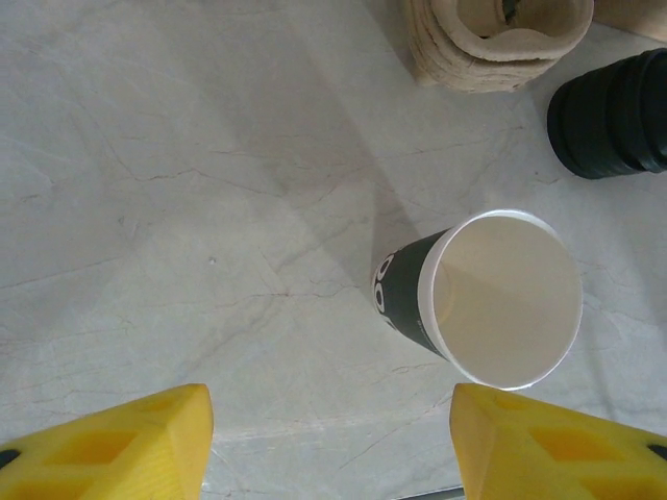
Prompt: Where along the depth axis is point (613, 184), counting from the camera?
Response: 360 mm.

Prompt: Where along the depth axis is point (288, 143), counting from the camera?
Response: 285 mm.

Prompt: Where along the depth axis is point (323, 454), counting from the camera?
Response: 279 mm.

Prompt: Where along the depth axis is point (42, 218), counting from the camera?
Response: 243 mm.

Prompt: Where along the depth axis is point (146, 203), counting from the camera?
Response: 259 mm.

